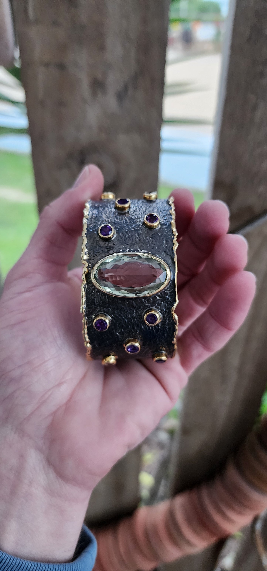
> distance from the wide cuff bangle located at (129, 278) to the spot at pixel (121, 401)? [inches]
2.1 inches.
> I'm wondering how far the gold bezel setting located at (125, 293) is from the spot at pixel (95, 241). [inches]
0.9 inches.
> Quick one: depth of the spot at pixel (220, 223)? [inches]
6.8 inches.
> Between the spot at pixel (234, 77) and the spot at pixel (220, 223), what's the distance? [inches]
2.5 inches.
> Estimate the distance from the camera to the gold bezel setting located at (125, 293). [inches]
6.4 inches.
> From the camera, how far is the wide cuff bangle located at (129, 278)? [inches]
6.3 inches.
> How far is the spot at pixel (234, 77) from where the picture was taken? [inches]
7.1 inches.
